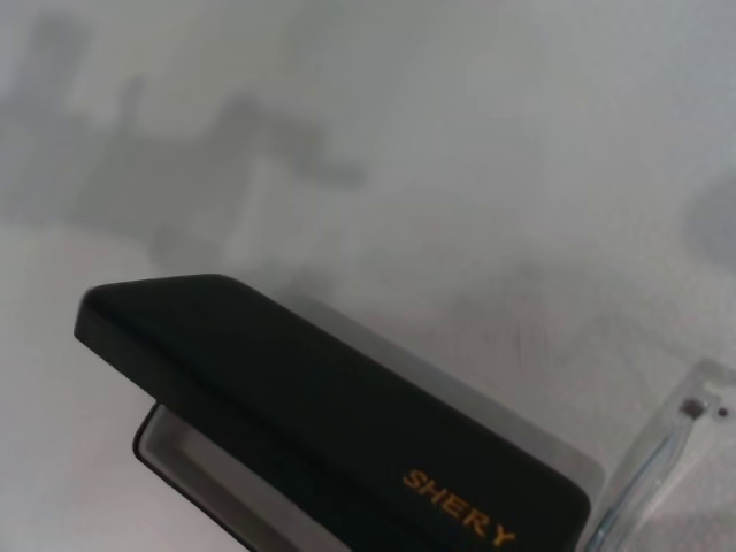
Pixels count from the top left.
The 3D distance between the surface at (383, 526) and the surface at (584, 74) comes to 204 mm.
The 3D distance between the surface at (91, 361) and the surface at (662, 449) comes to 252 mm.
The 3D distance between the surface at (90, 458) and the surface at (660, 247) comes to 257 mm.
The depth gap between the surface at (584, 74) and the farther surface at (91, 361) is 46 mm.
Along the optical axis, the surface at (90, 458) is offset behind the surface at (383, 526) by 146 mm.
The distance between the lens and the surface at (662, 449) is 229 mm.
